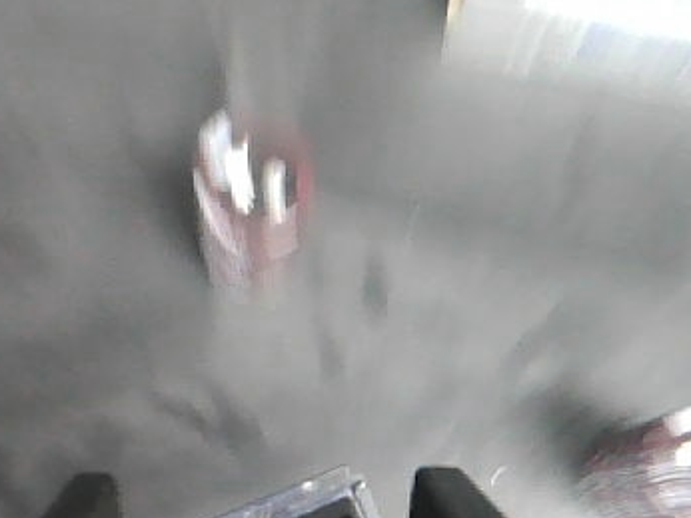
### What distance is the spot at 256,305 from the camera at in centimetres?
31.7 cm

### Find the depth of the spot at 606,413. Give it in centimetres.
31.9 cm

### Q: distance between the spot at 256,305 and the spot at 384,83 in centimetres?
9.3 cm

### From where this photo was taken, how far away is the spot at 384,83 in centimetres?
34.9 cm

### Taking depth into account, what's the distance between the spot at 326,439 and the spot at 432,41 in centimetres?
14.6 cm

